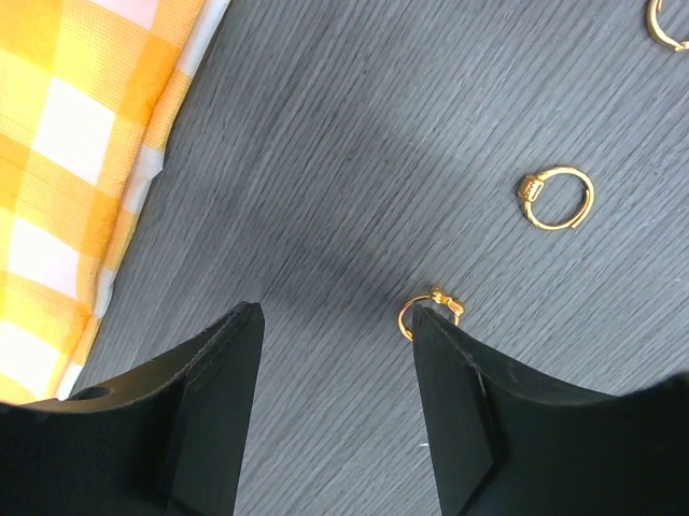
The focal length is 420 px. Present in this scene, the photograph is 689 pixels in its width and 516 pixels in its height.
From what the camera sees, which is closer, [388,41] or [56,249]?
[388,41]

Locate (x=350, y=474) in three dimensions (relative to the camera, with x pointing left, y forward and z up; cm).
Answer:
(-0.2, 18.9, -9.7)

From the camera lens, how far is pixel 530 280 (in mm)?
149

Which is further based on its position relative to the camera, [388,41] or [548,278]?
[548,278]

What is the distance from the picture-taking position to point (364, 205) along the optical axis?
144 millimetres

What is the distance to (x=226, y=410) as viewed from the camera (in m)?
0.10

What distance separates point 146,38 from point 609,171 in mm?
147

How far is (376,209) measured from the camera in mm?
144

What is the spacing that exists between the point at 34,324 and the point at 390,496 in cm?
16.7

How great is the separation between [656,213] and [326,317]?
11.8cm

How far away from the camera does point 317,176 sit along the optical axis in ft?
0.46

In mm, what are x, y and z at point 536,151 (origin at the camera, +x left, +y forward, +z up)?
(-60, 133, 35)

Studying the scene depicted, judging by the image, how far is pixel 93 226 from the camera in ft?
0.46

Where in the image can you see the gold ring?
[439,296]

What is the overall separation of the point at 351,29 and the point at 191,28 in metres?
0.05

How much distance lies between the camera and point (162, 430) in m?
0.07

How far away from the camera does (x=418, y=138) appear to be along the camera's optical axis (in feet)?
0.44

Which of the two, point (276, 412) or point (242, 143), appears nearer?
point (242, 143)
